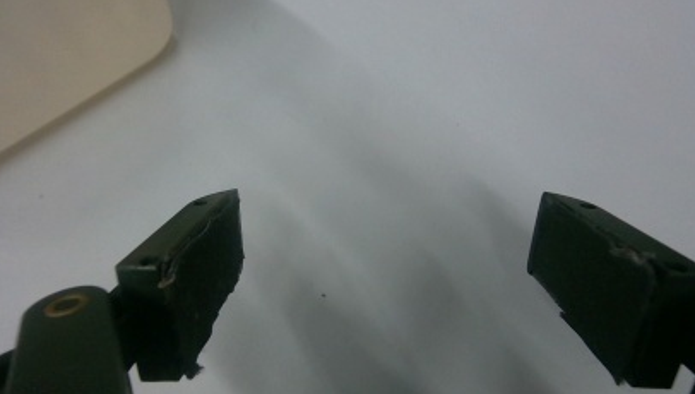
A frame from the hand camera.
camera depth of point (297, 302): 123mm
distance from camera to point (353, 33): 177mm
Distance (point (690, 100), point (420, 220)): 143mm
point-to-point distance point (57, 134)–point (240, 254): 107mm
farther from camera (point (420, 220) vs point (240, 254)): point (420, 220)
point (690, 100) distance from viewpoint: 167mm
